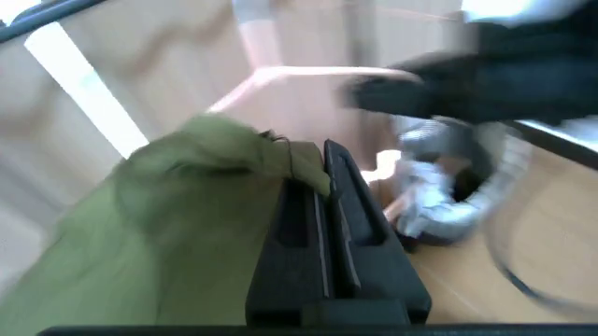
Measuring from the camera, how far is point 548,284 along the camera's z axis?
109.3 cm

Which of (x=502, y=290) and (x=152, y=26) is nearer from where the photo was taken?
(x=152, y=26)

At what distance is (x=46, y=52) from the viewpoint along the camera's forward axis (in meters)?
0.53

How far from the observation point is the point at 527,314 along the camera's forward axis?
104.7 centimetres

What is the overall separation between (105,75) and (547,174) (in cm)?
171.5

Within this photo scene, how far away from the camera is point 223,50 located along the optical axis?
2.446 ft

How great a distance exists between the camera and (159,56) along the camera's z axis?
67.1 centimetres

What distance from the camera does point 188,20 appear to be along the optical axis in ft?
2.16

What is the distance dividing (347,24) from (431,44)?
46.8 centimetres

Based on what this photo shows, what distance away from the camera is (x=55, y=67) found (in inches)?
21.64

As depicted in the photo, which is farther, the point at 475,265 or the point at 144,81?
the point at 475,265

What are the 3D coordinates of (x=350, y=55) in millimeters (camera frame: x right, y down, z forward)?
(171, -347, 967)

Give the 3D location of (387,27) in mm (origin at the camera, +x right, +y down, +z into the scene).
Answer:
(304, -462, 1025)

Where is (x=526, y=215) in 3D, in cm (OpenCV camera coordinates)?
(96.2, 21.1, 126.5)

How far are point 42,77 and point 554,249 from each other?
1.65m

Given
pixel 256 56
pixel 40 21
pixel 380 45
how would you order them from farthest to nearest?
1. pixel 380 45
2. pixel 256 56
3. pixel 40 21

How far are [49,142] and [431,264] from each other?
127.4cm

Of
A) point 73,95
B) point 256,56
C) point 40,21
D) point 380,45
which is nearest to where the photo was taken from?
point 40,21

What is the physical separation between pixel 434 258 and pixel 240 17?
1105mm

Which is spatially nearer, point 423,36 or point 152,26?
point 152,26

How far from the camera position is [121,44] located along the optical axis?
61.3 cm

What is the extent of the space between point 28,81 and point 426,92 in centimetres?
68.9

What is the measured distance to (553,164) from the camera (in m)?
1.40
